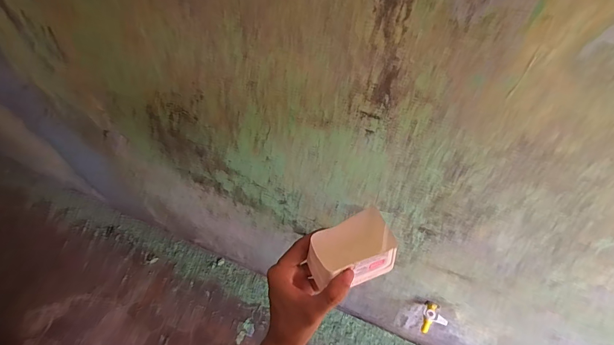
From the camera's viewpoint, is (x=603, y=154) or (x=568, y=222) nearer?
(x=603, y=154)

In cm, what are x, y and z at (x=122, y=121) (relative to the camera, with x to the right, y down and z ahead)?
(-50.9, -14.2, 94.0)

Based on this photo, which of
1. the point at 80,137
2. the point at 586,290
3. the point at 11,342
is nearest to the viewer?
the point at 586,290

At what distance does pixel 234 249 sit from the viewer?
4.615ft

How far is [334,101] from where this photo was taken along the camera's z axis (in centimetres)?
58.4

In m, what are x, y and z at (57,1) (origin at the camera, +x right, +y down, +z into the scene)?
(-0.500, -0.343, 0.681)

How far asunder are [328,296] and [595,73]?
1.289 feet

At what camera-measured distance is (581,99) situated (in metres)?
0.416

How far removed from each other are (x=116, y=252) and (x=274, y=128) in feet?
4.224

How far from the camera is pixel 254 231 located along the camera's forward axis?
118.3cm

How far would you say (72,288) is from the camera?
147.4 centimetres

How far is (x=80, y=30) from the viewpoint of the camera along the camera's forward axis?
2.390 feet

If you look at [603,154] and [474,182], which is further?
[474,182]

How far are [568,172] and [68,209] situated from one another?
6.308 feet

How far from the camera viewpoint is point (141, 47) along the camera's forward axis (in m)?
0.670

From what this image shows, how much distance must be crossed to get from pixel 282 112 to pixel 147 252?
1.272 metres

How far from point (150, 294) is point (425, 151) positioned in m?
1.391

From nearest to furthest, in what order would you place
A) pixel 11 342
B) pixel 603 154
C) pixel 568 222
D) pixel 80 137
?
1. pixel 603 154
2. pixel 568 222
3. pixel 80 137
4. pixel 11 342

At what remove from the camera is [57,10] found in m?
0.707

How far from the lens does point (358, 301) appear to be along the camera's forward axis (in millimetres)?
1283

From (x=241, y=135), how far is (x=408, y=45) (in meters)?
0.435

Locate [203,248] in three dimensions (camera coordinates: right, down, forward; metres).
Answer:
(-0.485, 0.353, 1.588)

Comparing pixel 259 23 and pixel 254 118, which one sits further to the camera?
pixel 254 118
